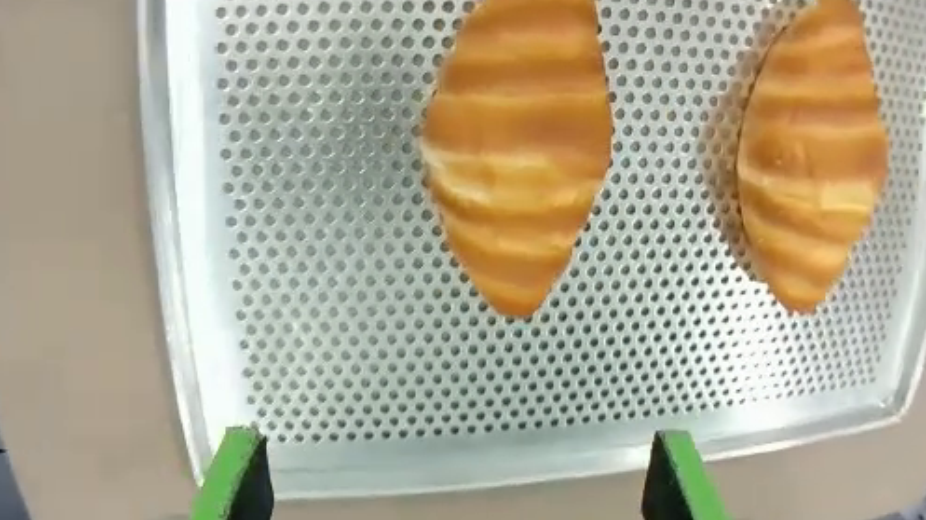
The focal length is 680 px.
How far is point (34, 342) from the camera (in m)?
0.272
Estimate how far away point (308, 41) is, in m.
0.252
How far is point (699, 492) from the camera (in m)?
0.112
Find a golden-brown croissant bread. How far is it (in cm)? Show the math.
Location: (517, 120)
Opposite edges: (434, 92), (610, 153)
Apparent span = √((610 - 434)² + (153 - 92)²) = 186 px
True span ≈ 6.7 cm
Depth = focal length · true span / apparent span = 680 · 6.7 / 186 = 24.5 cm
